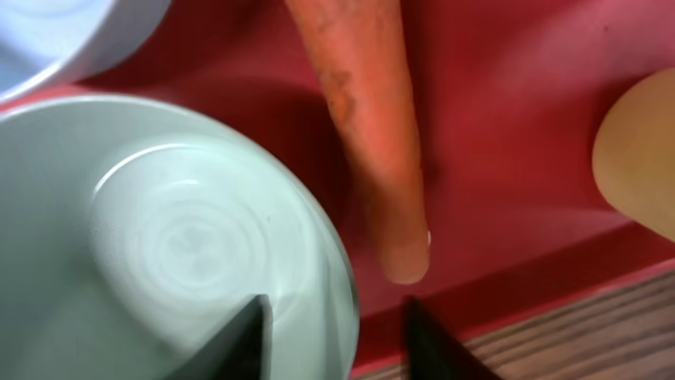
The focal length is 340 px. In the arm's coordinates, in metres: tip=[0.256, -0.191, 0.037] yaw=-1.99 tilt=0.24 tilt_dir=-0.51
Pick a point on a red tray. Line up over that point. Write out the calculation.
Red tray: at (525, 64)
Going straight down, the gripper lands at: (333, 249)
Error right in the image ~ 0.069 m
Error up in the image ~ 0.073 m
Image right, in the arm's axes = (cos(yaw), sin(yaw)) = (cos(-1.99), sin(-1.99)) = (-0.407, -0.913)
Image up, in the arm's axes = (-sin(yaw), cos(yaw)) = (0.913, -0.407)
Move = error right * image right + error up * image up = 0.069 * (-0.407, -0.913) + 0.073 * (0.913, -0.407) = (0.039, -0.093) m
Goal = tip + move = (0.256, -0.191) + (0.039, -0.093) = (0.295, -0.284) m
Length of the move = sqrt(0.039**2 + (-0.093)**2) = 0.101 m
Already lined up (within 0.02 m)? 0.101 >= 0.02, so no
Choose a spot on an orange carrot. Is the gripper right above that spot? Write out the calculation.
Orange carrot: at (350, 27)
Going straight down, the gripper lands at: (333, 249)
Error right in the image ~ 0.003 m
Error up in the image ~ 0.077 m
Image right, in the arm's axes = (cos(yaw), sin(yaw)) = (cos(-1.99), sin(-1.99)) = (-0.407, -0.913)
Image up, in the arm's axes = (-sin(yaw), cos(yaw)) = (0.913, -0.407)
Move = error right * image right + error up * image up = 0.003 * (-0.407, -0.913) + 0.077 * (0.913, -0.407) = (0.069, -0.034) m
Goal = tip + move = (0.256, -0.191) + (0.069, -0.034) = (0.325, -0.225) m
Length of the move = sqrt(0.069**2 + (-0.034)**2) = 0.077 m
Lined up (within 0.02 m)? 0.077 >= 0.02, so no
